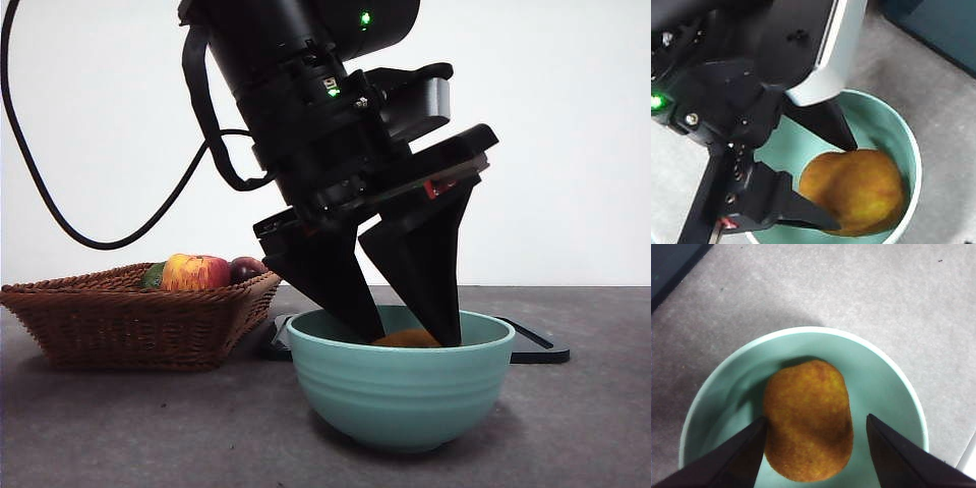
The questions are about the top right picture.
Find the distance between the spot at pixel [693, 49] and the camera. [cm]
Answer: Roughly 23.8 cm.
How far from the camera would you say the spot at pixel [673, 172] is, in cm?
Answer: Roughly 43.0 cm.
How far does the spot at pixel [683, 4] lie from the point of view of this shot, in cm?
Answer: Roughly 17.9 cm.
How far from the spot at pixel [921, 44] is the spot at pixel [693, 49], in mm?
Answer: Roughly 223 mm.
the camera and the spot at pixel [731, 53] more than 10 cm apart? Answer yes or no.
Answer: Yes.
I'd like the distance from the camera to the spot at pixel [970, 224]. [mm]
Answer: Roughly 348 mm.
